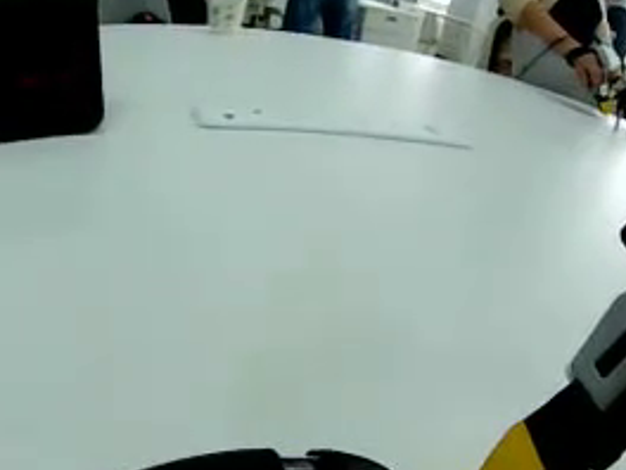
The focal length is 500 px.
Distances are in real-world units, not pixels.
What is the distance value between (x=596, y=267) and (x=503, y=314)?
0.157 meters

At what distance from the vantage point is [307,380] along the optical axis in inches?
8.16

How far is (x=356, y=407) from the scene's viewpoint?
201 millimetres

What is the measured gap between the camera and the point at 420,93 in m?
0.737

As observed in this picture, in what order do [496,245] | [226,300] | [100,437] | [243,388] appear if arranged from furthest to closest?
[496,245]
[226,300]
[243,388]
[100,437]

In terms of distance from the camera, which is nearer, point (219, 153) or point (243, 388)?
point (243, 388)

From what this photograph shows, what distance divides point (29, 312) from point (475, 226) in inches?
12.28

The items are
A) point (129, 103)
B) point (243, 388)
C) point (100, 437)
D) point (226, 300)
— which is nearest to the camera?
point (100, 437)

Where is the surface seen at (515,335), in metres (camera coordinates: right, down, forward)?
(0.117, 0.054, 0.268)

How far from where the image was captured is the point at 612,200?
21.86 inches

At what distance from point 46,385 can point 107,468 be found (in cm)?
4.7

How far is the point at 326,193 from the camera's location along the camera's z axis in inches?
14.35

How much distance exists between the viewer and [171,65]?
62.5 cm

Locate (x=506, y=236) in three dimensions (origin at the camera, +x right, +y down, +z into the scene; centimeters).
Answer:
(15.2, -0.3, 37.6)

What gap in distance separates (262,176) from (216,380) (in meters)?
0.200

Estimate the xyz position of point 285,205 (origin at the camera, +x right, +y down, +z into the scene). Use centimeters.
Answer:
(-1.8, -2.0, 33.7)

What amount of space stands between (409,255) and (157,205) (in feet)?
0.529

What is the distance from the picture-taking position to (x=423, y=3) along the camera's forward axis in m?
5.803

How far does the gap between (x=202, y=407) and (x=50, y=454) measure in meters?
0.062

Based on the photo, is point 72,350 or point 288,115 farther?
point 288,115

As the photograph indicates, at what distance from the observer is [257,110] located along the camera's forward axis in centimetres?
50.0

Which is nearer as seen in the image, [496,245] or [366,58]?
[496,245]

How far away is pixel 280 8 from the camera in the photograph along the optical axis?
3.240m
